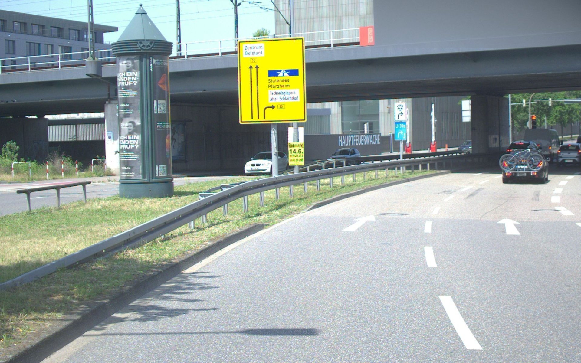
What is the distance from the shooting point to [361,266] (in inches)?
549

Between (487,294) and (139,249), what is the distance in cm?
503

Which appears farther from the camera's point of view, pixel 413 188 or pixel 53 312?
pixel 413 188

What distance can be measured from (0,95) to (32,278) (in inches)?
2533

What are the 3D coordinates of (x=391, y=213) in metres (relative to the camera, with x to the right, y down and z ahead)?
(2.51, 0.87, 25.34)

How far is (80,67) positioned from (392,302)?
57458mm

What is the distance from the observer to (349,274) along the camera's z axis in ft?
43.0

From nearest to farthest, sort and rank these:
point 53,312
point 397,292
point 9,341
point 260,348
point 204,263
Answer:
point 9,341 → point 260,348 → point 53,312 → point 397,292 → point 204,263

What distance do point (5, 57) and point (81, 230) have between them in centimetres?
5391

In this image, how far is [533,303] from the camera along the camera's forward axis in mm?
10685

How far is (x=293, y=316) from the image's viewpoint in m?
9.71

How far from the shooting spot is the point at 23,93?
7145cm

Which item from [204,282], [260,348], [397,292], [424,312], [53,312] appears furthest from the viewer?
[204,282]

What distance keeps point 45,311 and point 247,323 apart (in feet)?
5.89

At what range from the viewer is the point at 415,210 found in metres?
26.8

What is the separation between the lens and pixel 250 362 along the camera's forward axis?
757 centimetres

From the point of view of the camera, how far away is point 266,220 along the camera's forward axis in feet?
68.6

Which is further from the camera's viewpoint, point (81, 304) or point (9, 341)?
point (81, 304)

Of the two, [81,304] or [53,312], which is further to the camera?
[81,304]

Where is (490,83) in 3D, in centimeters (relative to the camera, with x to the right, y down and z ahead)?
(1243, -573, 6376)

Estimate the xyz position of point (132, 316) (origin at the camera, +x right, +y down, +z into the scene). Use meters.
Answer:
(-1.46, 1.28, 9.66)

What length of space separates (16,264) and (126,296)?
3404 mm

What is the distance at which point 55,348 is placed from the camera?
7800mm
